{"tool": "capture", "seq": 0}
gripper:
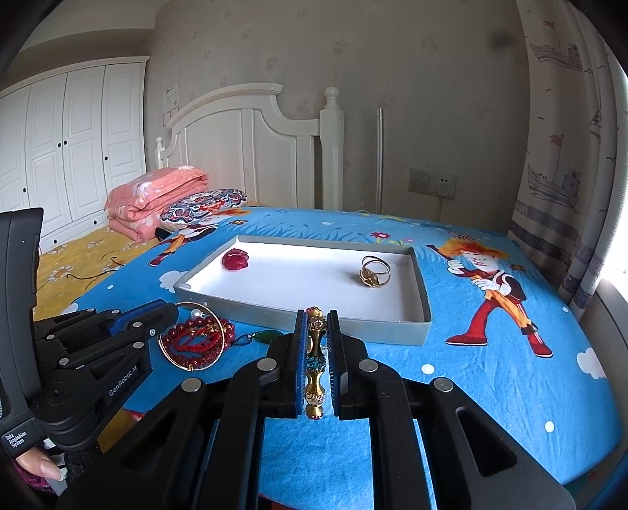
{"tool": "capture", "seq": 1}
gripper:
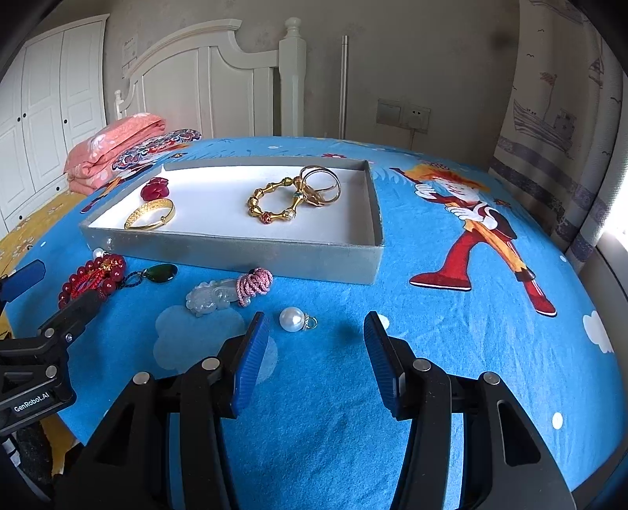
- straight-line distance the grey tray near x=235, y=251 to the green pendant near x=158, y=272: 7 centimeters
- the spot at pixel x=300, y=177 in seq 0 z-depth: 98 centimeters
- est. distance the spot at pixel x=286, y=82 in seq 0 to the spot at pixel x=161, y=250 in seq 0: 90 centimeters
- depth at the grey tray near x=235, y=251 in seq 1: 15 centimeters
